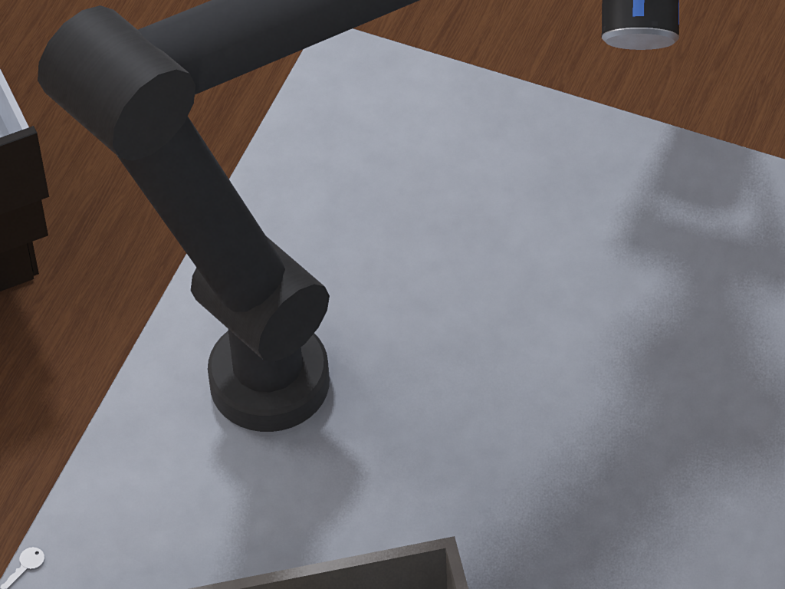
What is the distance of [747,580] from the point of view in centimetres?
294.8

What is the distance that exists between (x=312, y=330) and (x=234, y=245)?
7.43 inches

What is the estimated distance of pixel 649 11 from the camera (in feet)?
10.162

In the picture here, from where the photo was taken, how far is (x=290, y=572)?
2880mm

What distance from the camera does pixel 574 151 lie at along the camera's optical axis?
127.82 inches

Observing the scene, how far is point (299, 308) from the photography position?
2.944 m

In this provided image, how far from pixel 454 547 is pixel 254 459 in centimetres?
24.9

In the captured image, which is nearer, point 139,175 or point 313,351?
point 139,175

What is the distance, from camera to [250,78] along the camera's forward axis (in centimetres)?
446.3

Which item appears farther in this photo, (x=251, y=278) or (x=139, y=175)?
(x=251, y=278)

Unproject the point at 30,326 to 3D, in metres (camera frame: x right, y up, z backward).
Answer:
(-0.468, -0.041, -4.227)

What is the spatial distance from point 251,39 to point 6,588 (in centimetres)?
61.4

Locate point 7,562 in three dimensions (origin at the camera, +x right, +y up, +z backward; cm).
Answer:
(-47.3, -32.9, -401.6)

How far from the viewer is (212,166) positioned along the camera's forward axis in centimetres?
274.1

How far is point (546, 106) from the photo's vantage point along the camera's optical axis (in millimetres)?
3282

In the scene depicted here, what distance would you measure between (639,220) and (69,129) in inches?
55.49

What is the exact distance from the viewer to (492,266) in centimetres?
316.6

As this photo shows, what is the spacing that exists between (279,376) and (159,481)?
0.148 meters

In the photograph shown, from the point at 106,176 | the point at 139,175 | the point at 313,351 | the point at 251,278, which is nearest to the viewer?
the point at 139,175

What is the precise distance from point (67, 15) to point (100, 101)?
2.002m

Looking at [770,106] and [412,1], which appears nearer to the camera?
[412,1]

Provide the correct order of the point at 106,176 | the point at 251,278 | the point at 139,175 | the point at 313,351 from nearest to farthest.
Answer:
the point at 139,175 < the point at 251,278 < the point at 313,351 < the point at 106,176

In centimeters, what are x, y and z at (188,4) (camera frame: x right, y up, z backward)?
(-28.4, 40.4, -454.6)
